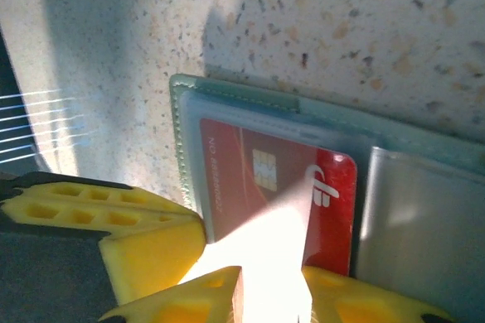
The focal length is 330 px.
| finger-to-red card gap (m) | 0.033 |
